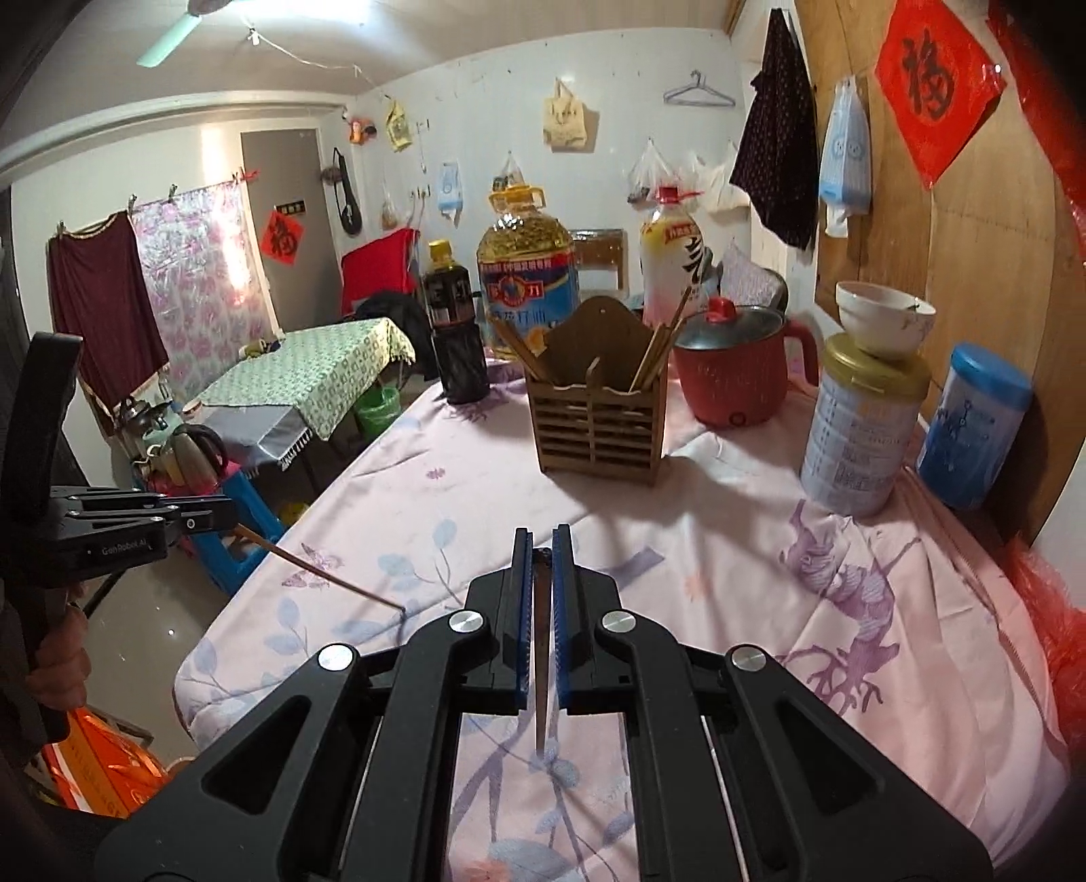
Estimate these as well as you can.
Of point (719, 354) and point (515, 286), point (515, 286) is higher.
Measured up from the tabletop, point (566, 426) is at 6.9 centimeters.
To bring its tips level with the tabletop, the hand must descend 20.8 centimeters.
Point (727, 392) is 7.1 centimeters above the tabletop.
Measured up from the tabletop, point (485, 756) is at 0.0 centimeters.
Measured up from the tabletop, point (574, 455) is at 2.8 centimeters.
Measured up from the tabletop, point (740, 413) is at 4.0 centimeters.
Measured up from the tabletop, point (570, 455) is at 2.7 centimeters.
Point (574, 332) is 15.8 centimeters above the tabletop.
